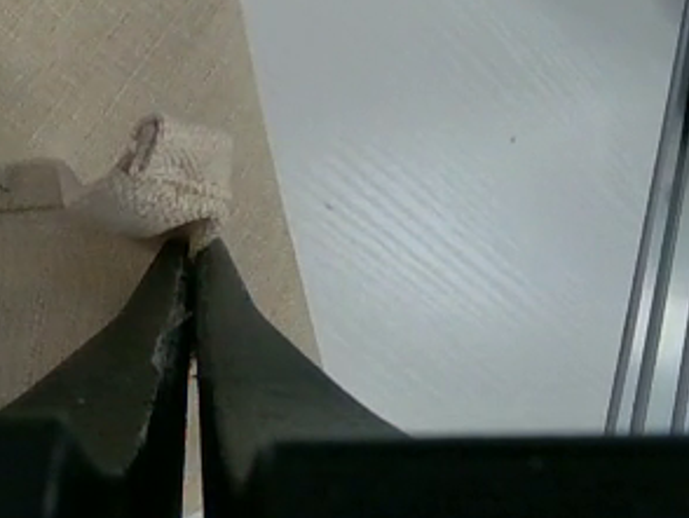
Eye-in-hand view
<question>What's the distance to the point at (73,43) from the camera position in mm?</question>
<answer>Depth: 197 mm.</answer>
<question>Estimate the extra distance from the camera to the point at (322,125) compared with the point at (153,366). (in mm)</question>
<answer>by 164 mm</answer>
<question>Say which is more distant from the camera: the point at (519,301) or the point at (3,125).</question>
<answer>The more distant is the point at (519,301).</answer>
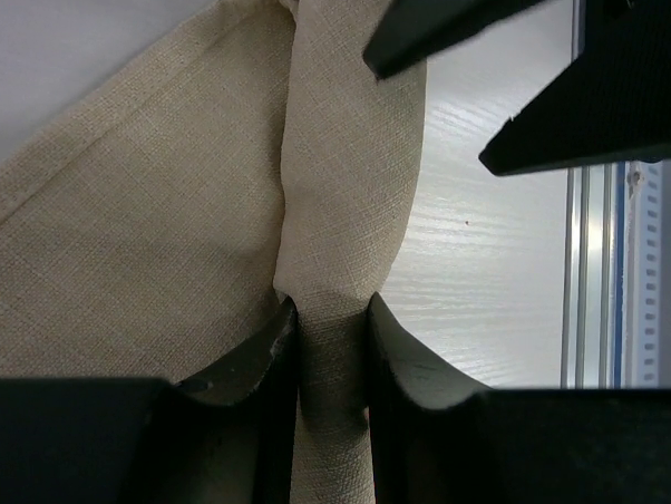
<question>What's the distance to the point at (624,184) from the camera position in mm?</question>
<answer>Depth: 304 mm.</answer>
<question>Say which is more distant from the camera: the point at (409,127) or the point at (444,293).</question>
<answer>The more distant is the point at (444,293).</answer>
